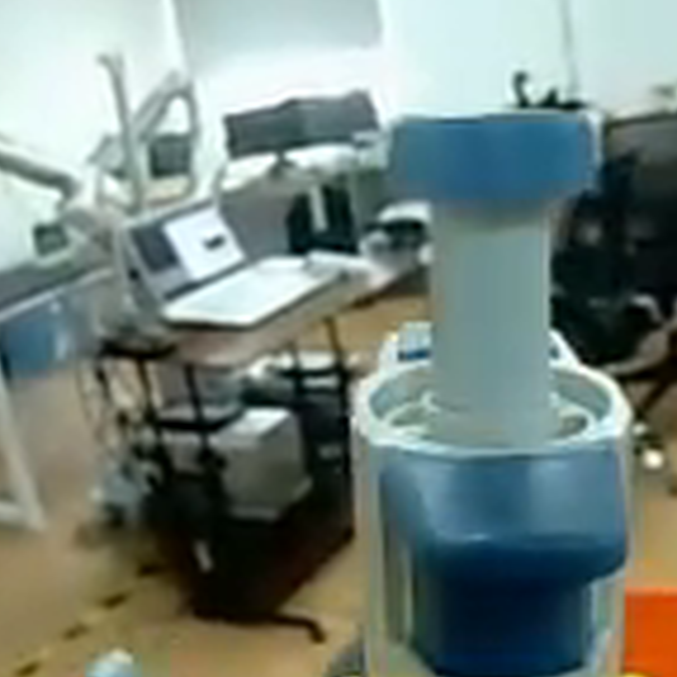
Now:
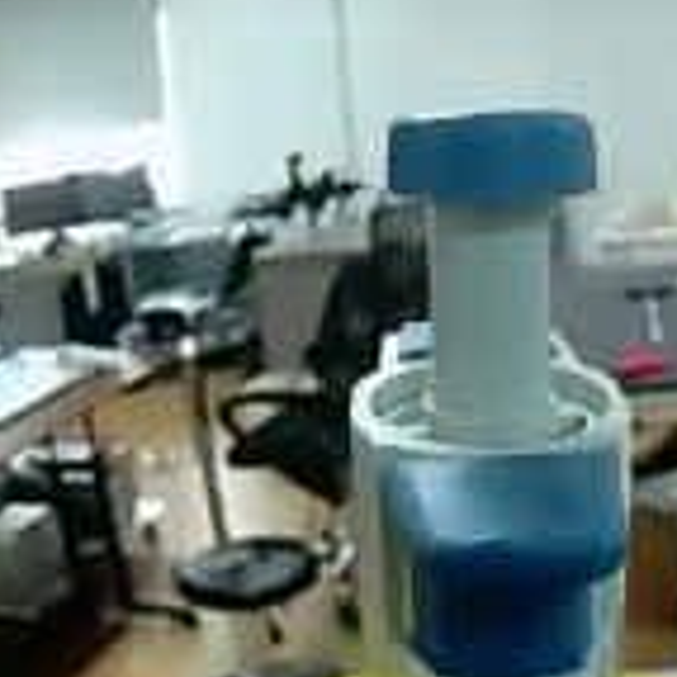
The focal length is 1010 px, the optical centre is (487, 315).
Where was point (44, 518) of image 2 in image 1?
[285, 422]
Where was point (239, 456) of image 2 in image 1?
hidden
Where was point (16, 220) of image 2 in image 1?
[238, 144]
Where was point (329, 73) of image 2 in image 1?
out of view
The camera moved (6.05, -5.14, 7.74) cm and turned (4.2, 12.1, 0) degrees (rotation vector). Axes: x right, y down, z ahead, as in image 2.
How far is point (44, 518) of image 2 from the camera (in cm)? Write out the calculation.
Same point in image 1: (285, 422)
Lens distortion: too large to triangulate
Estimated depth ~ 254.3 cm
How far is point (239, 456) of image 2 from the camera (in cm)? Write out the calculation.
Same point in image 1: hidden, so can't triangulate
Estimated depth ~ 252.7 cm
